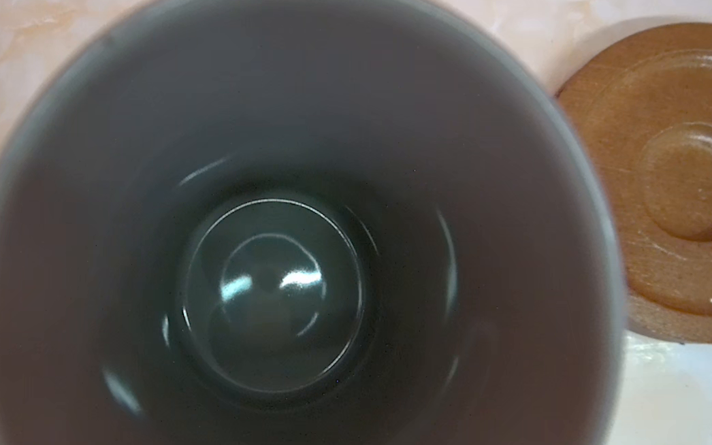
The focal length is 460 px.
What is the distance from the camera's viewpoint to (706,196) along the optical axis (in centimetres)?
19.3

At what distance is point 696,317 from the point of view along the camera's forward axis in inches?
6.96

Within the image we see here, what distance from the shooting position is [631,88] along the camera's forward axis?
0.640 ft

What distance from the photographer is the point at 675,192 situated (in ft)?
0.631

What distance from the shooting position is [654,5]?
8.38 inches

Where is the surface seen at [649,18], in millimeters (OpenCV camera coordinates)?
(111, -73, 212)

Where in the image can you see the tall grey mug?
[288, 315]

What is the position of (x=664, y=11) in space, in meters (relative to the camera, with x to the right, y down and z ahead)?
(0.117, -0.075, 0.213)

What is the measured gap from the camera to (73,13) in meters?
0.192

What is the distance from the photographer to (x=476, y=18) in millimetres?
206

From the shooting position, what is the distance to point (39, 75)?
18.5 cm
